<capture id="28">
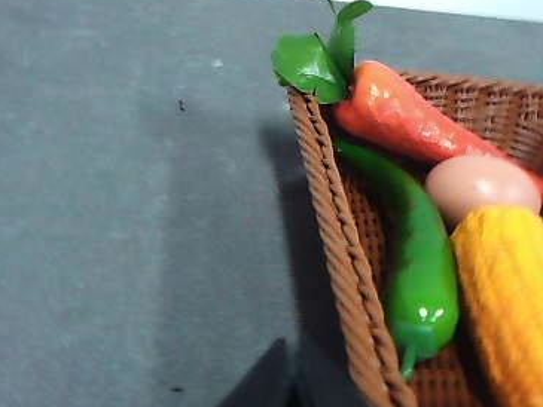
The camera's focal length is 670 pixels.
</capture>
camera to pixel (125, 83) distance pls 48.4 cm
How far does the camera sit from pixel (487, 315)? 26.2 cm
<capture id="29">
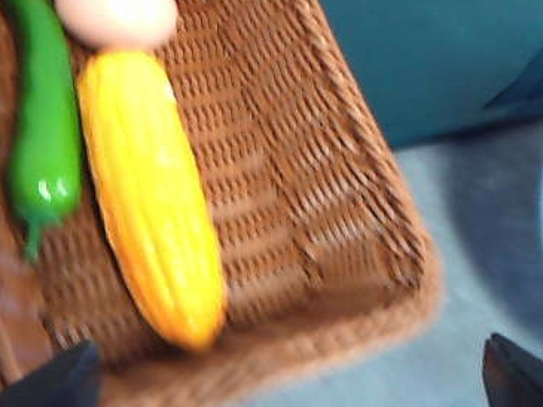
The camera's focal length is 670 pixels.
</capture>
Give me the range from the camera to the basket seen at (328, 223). 34.0 cm
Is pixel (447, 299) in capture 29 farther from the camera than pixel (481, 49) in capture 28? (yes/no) No
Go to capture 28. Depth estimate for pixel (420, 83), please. 40.6 cm
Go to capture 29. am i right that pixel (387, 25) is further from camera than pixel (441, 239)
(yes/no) Yes
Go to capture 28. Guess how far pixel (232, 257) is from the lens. 33.9 cm
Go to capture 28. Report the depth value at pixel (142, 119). 44.5 cm
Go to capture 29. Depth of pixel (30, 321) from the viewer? 27.1 cm
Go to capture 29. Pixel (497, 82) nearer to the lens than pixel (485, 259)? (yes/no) No
